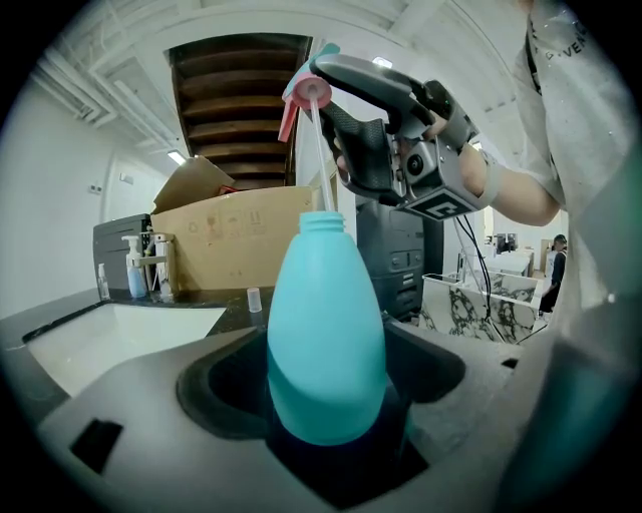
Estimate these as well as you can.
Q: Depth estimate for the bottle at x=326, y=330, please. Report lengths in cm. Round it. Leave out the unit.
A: 6
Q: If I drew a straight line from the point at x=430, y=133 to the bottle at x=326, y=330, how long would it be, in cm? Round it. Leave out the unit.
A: 17
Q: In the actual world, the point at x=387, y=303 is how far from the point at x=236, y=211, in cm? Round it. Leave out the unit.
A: 93
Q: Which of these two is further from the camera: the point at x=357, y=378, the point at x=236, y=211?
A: point at x=236, y=211
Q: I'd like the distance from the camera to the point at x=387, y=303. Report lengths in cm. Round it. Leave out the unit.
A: 89
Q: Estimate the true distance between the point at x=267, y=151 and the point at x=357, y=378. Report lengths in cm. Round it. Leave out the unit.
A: 208
